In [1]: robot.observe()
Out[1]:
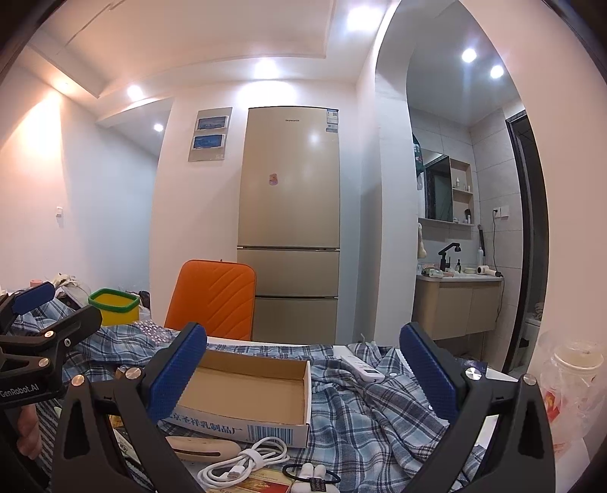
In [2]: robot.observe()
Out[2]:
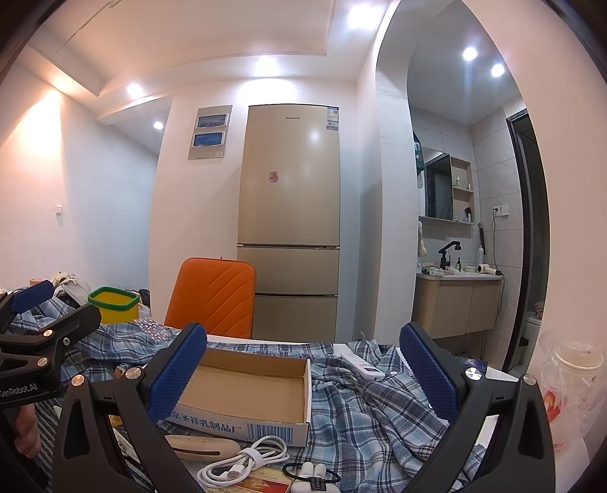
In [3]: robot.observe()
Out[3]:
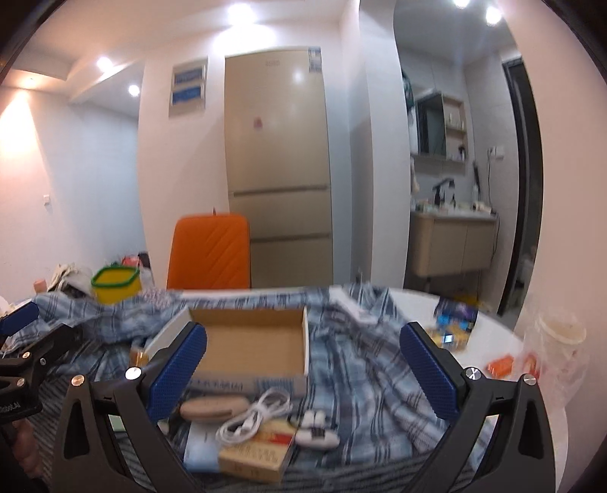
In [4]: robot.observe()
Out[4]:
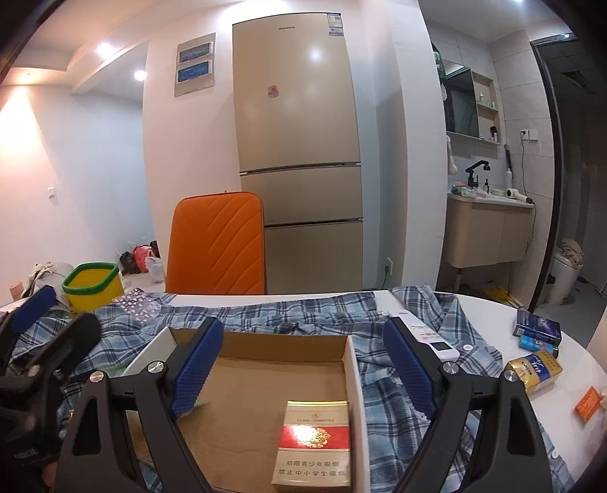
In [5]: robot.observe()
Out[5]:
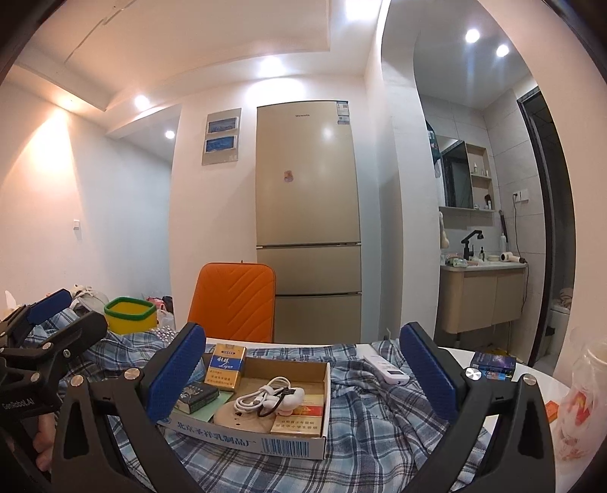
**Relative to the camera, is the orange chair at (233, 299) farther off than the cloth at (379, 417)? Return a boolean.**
true

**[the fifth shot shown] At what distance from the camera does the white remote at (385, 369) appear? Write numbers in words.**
one foot

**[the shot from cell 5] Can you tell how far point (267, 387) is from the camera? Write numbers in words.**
one foot

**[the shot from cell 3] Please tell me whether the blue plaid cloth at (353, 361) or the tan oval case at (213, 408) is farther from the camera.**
the blue plaid cloth

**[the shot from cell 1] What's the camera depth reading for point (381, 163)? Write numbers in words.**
four feet

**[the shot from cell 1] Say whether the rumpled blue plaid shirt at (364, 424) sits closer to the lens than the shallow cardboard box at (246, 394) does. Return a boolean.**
true

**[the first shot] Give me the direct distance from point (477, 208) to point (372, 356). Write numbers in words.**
seven feet

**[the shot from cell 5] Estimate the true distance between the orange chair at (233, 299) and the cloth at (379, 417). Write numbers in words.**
two feet

